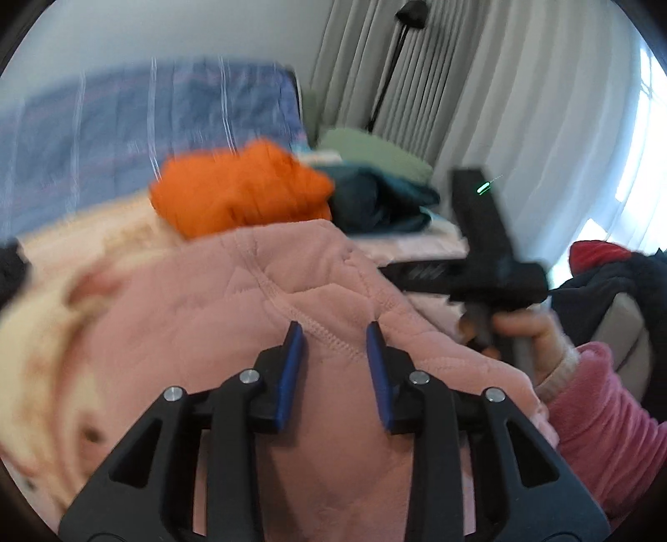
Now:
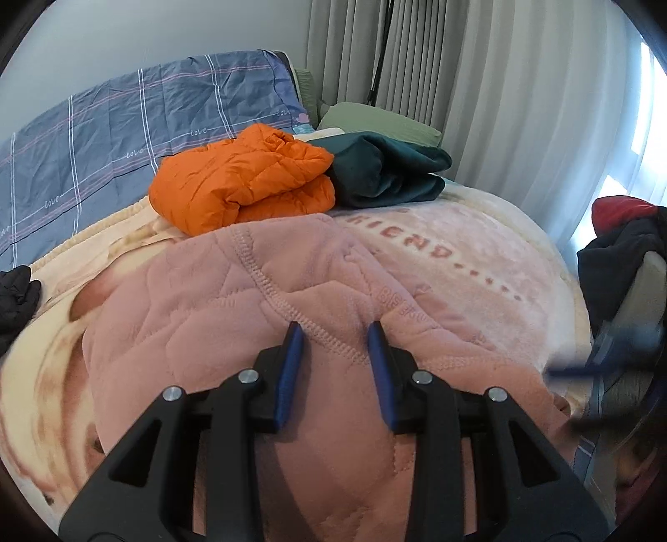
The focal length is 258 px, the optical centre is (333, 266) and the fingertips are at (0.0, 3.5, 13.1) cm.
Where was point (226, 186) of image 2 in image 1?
[236, 202]
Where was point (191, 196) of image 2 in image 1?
[198, 205]
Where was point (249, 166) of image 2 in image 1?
[259, 188]
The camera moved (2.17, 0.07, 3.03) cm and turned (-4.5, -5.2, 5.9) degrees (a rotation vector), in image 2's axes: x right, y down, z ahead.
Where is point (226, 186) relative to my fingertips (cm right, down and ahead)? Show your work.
Same point in image 1: (236, 202)
Lens distortion: too large to triangulate
Depth by eye ≈ 26.3 cm
Right of the camera ≈ -12.2 cm
Down from the camera ≈ -9.1 cm
From the fingertips = (right, down, depth) − fingertips = (-12.2, -9.1, 26.3) − (0.0, 3.5, 13.1) = (-12.2, -12.6, 13.2) cm
Between the fingers? no
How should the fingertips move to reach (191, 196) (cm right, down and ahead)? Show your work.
Same point in image 1: (198, 205)
Lens distortion: too large to triangulate
Depth by eye ≈ 26.9 cm
Right of the camera ≈ -17.1 cm
Down from the camera ≈ -8.4 cm
From the fingertips = (right, down, depth) − fingertips = (-17.1, -8.4, 26.9) − (0.0, 3.5, 13.1) = (-17.1, -11.9, 13.8) cm
Between the fingers? no
